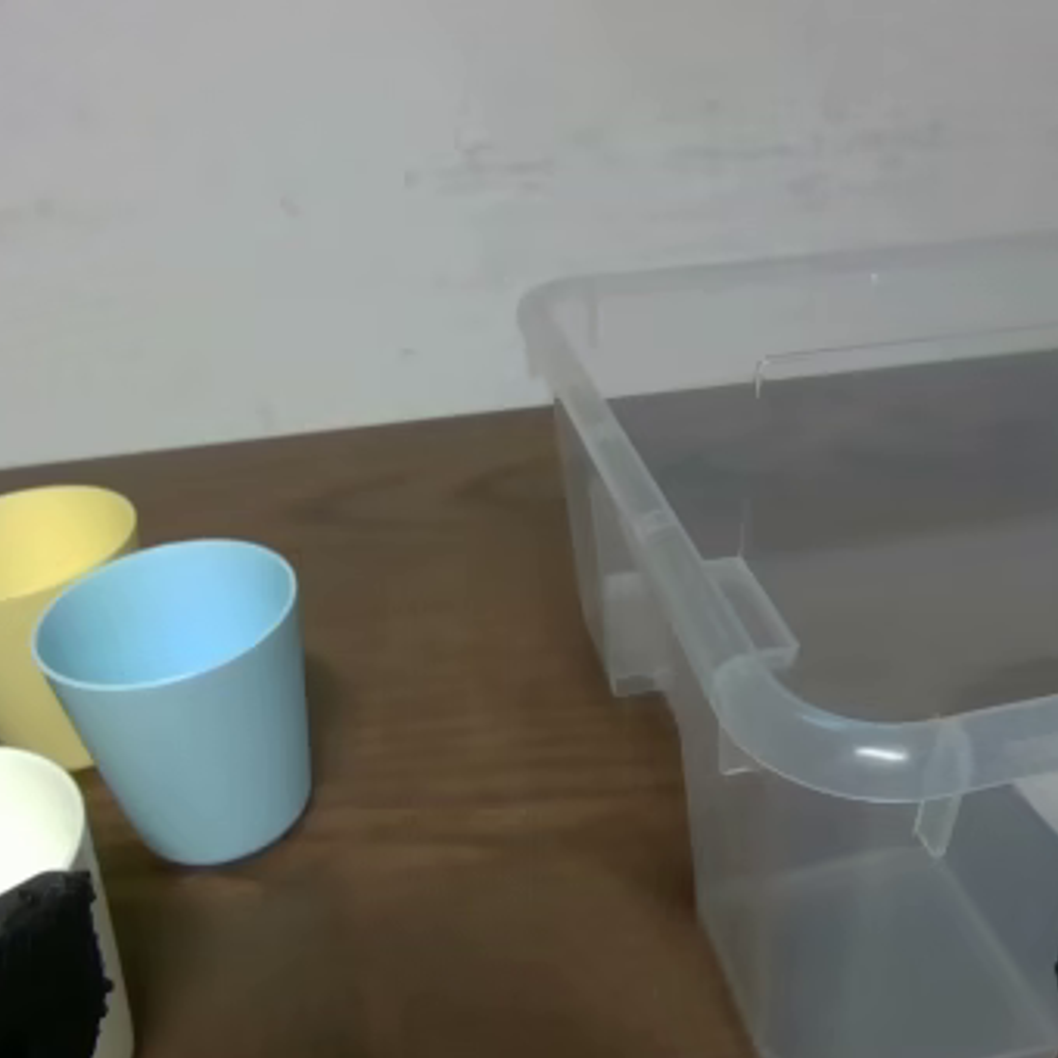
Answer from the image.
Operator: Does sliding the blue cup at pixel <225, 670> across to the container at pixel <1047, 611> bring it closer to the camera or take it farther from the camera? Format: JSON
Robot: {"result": "farther"}
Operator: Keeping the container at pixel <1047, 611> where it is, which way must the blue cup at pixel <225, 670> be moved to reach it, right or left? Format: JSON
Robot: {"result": "right"}
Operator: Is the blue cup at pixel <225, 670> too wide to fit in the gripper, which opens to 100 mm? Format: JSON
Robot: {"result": false}
